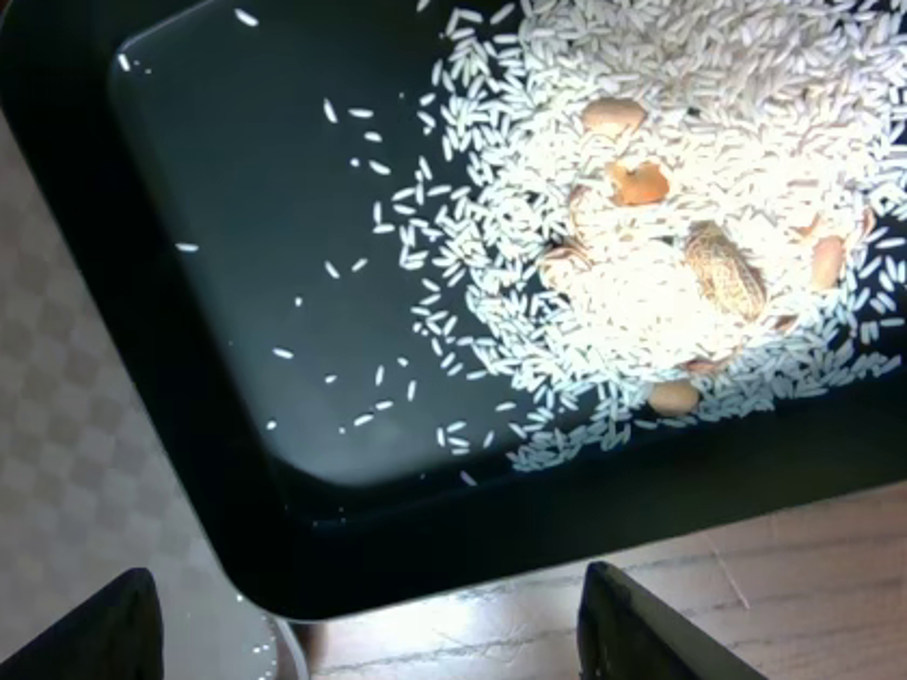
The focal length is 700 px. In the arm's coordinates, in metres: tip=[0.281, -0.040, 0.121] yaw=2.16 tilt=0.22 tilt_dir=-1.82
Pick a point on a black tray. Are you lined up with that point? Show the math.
Black tray: pixel (350, 527)
Spot straight below the gripper: (418, 372)
Error right in the picture ≈ -0.022 m
Error up in the picture ≈ -0.056 m
Picture right, in the arm's axes = (cos(yaw), sin(yaw)) = (cos(2.16), sin(2.16)) = (-0.556, 0.831)
Picture up, in the arm's axes = (-sin(yaw), cos(yaw)) = (-0.831, -0.556)
Move = error right × picture right + error up × picture up = -0.022 × (-0.556, 0.831) + (-0.056) × (-0.831, -0.556) = (0.059, 0.013) m
Goal = tip + move = (0.281, -0.040) + (0.059, 0.013) = (0.340, -0.027) m
Length of the move = √(0.059² + 0.013²) = 0.060 m
Lined up (within 0.02 m)? 0.060 ≥ 0.02, so no
